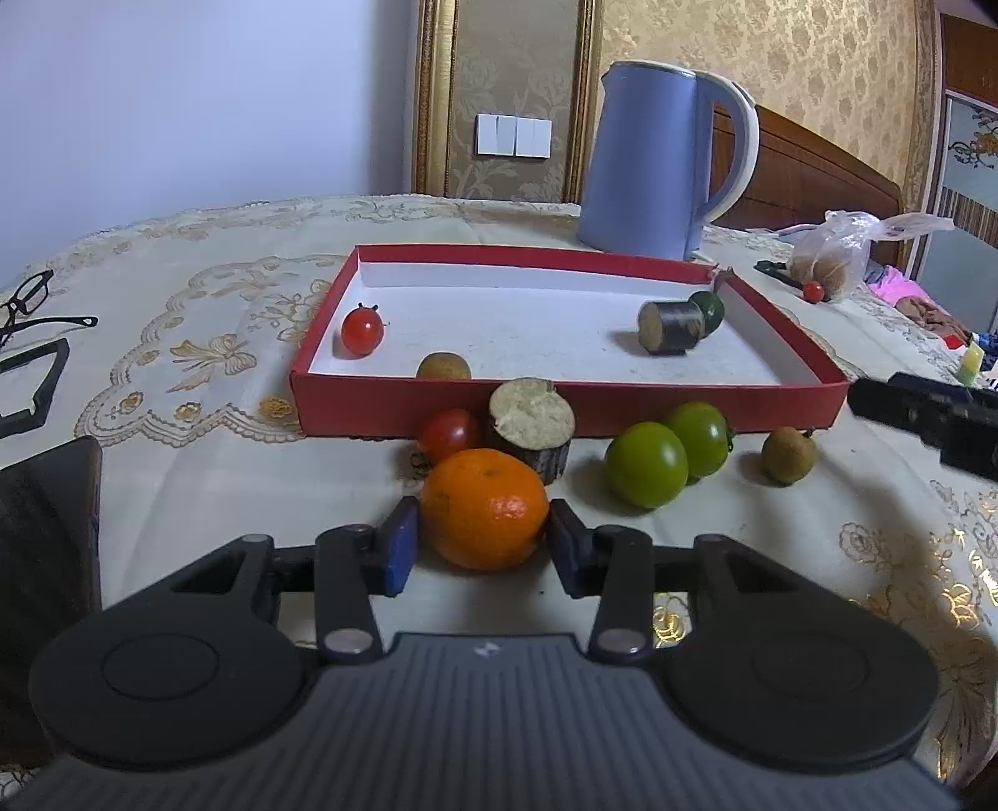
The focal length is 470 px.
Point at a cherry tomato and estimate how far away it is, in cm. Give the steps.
Pixel: (362, 330)
Opposite edges: (341, 338), (382, 322)
Size in pixels = √((382 − 341)² + (338 − 322)²) = 44 px
True size ≈ 2.6 cm
Distance from the camera = focal length × true size / size in pixels = 470 × 2.6 / 44 = 27.8 cm
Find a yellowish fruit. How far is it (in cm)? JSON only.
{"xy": [788, 451], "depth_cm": 18.8}
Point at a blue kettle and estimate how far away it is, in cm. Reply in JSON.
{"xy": [649, 201], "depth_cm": 44.7}
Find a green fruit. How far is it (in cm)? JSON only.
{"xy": [646, 460], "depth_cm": 17.0}
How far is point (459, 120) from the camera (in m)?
0.839
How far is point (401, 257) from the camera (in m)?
0.345
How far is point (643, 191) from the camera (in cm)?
44.5
